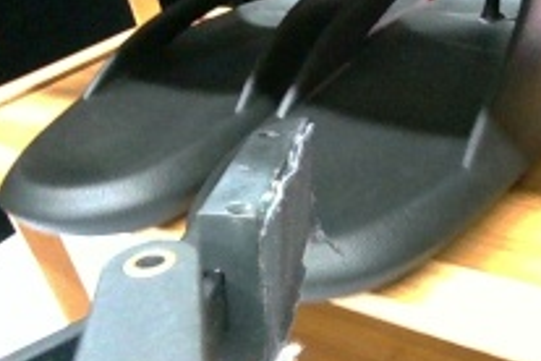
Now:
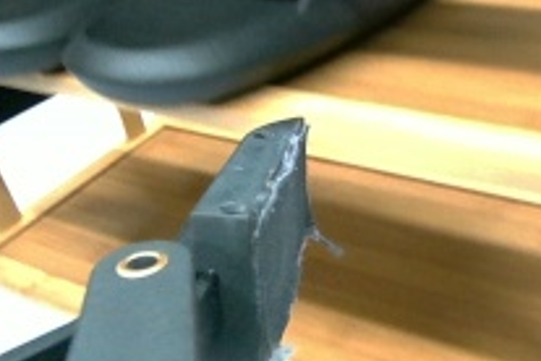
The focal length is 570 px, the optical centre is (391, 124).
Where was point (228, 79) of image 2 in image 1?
[395, 268]
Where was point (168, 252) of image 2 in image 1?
on the gripper
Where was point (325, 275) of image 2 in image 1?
out of view
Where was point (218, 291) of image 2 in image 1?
on the gripper
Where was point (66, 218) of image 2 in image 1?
hidden
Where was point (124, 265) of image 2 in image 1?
on the gripper
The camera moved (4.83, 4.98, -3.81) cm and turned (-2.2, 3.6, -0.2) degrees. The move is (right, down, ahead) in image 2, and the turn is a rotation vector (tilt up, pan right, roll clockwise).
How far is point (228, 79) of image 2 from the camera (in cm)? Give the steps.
Match in image 1: (395, 268)
Lens distortion: small
With the camera's turn undone = (395, 268) rotated by (2.2, -3.6, 0.2) degrees = (359, 245)
Parallax in y = 245 - 79 = 166 px
Pixels from centre = 245 - 124 = 121 px
Depth = (focal length · move down - pixels from centre · move ahead) / parallax = (570 · 4.98 - 121 · (-3.81)) / 166 = (2838.6 - (-461.01)) / 166 = 3299.61 / 166 = 19.9 cm
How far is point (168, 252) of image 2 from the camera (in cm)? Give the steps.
Match in image 1: it moves with the camera, so can't triangulate
Depth by eye ≈ 6.8 cm
